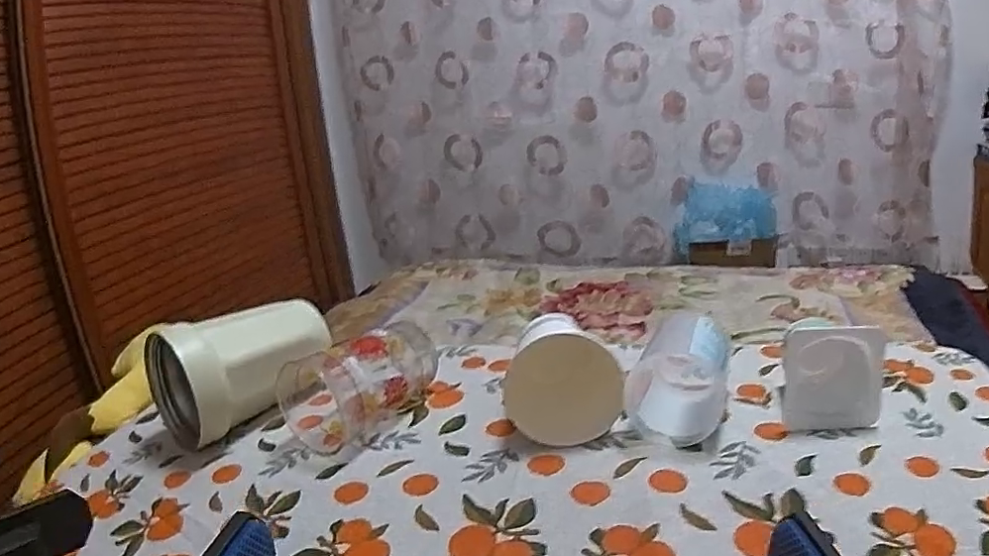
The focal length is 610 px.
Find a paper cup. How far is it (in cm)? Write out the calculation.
Position in the image: (561, 378)
Edges: (515, 350), (610, 429)
Apparent span = √((610 − 515)² + (429 − 350)²) = 124 px
True span ≈ 7.3 cm
Depth = focal length × true span / apparent span = 610 × 7.3 / 124 = 35.9 cm
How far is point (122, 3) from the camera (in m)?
0.802
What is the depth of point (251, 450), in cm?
39.4
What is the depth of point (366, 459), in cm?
37.0
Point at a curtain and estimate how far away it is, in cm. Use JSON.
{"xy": [643, 80], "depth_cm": 198.7}
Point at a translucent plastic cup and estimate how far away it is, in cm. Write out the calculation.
Position in the image: (682, 382)
Edges: (641, 360), (727, 395)
Apparent span = √((727 − 641)² + (395 − 360)²) = 93 px
True span ≈ 5.4 cm
Depth = focal length × true span / apparent span = 610 × 5.4 / 93 = 35.4 cm
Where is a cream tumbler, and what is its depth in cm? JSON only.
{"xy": [229, 365], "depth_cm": 38.9}
